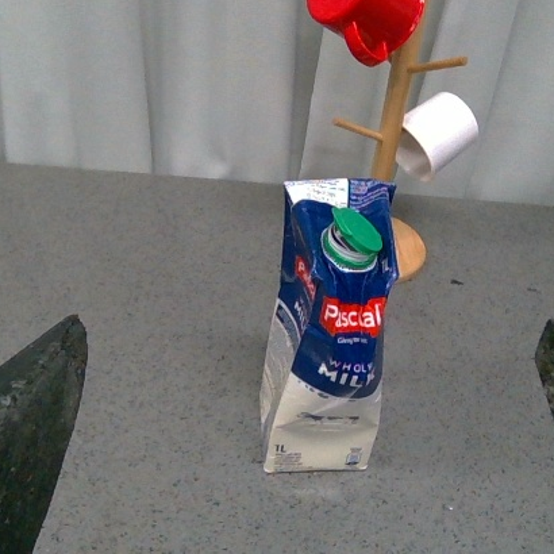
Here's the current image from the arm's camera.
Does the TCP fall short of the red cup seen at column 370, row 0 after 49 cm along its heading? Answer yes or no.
no
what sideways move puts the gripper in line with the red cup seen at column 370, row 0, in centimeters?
right: 7.6 cm
